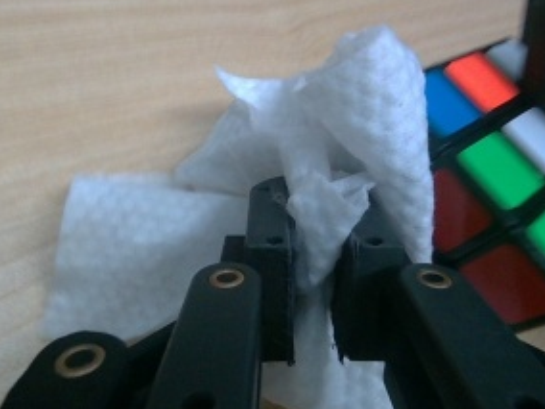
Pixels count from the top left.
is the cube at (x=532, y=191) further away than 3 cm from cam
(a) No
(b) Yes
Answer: (b)
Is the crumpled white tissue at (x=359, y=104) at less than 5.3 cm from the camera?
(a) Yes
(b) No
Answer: (b)
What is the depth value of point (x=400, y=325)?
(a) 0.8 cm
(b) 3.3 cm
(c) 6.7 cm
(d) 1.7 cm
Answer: (c)
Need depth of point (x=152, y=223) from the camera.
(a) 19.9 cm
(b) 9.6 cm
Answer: (b)
